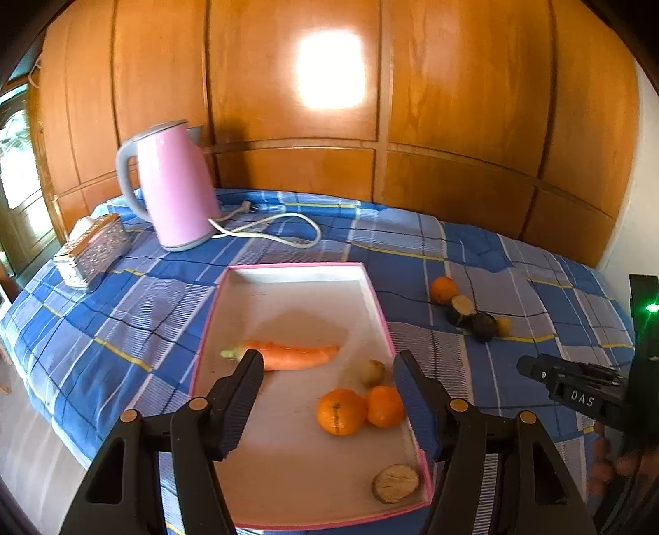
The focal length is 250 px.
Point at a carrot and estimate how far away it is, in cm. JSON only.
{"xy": [280, 357], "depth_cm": 23.1}
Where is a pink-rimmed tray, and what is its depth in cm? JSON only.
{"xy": [289, 474], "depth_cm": 16.4}
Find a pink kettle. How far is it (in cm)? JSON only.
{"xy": [175, 177], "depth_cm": 35.4}
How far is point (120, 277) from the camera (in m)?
0.374
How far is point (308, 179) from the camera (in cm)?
52.5
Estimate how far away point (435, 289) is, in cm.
32.4
